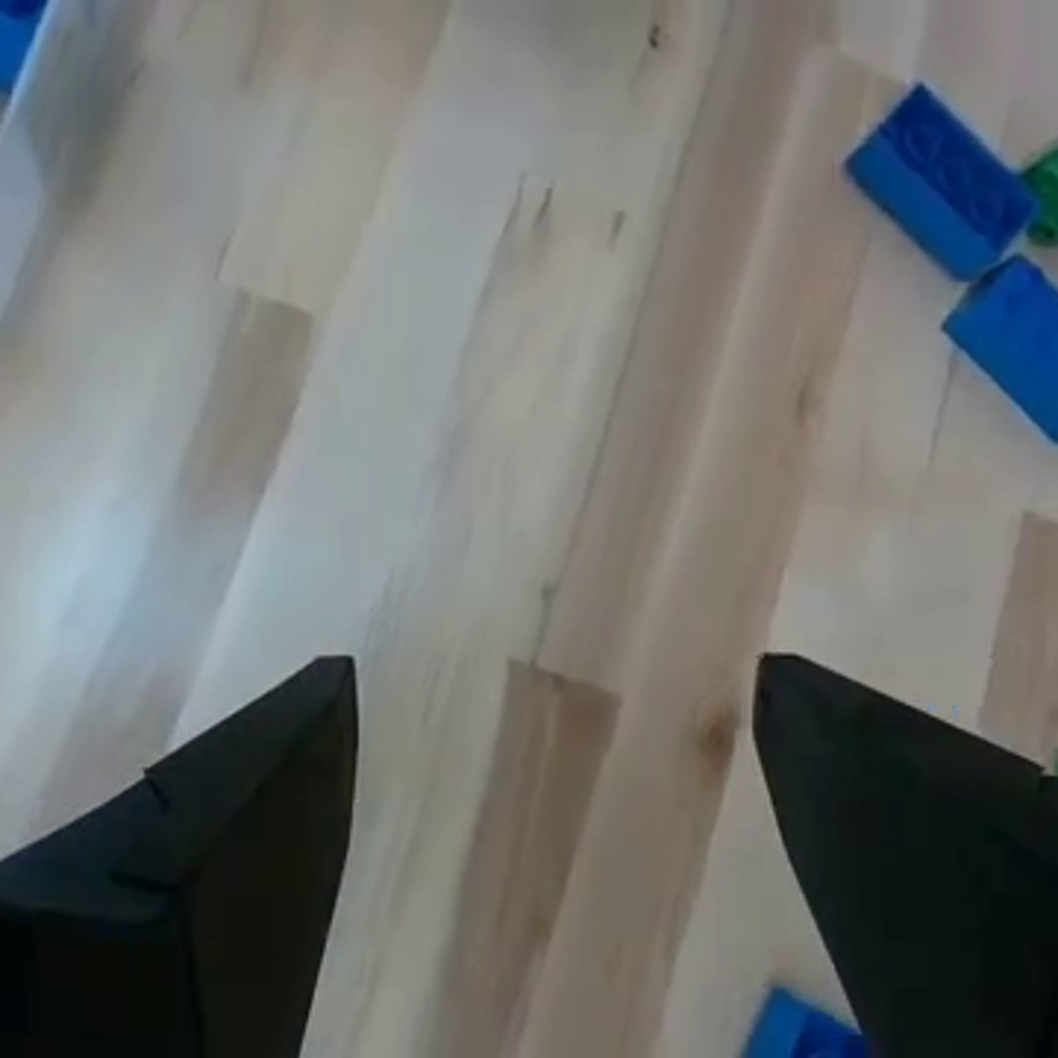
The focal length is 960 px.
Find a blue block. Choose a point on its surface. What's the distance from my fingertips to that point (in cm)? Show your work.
Where the fingertips would meet: at (555, 704), depth ≈ 11.0 cm
Blue block: at (924, 166), depth ≈ 34.0 cm
Ahead = object depth − fingertip depth = 34.0 − 11.0 = 23.0 cm
Right of the fingertips ≈ 15.5 cm
Down from the fingertips ≈ -15.3 cm
Total distance = √(ahead² + right² + down²) = √(23.0² + 15.5² + (-15.3)²) = 31.7 cm
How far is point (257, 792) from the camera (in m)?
0.072
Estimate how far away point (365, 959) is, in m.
0.286
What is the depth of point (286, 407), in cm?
30.3
